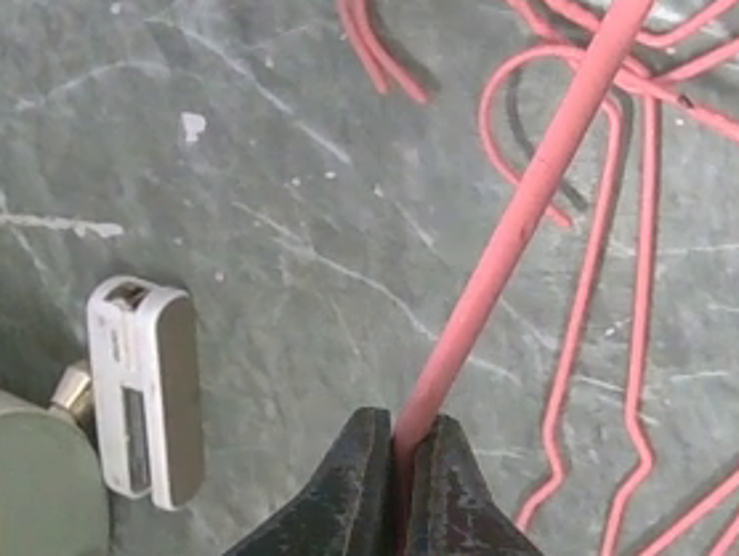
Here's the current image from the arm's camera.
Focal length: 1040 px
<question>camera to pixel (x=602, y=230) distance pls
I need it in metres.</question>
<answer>0.35 m.</answer>
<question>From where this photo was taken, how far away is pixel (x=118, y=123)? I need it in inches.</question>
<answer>17 in.</answer>
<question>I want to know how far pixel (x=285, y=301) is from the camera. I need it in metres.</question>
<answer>0.43 m.</answer>
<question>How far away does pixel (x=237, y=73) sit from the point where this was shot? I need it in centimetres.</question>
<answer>40 cm.</answer>
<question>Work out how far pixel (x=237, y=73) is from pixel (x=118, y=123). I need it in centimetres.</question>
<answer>7 cm.</answer>
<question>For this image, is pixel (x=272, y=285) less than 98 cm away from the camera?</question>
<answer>Yes.</answer>
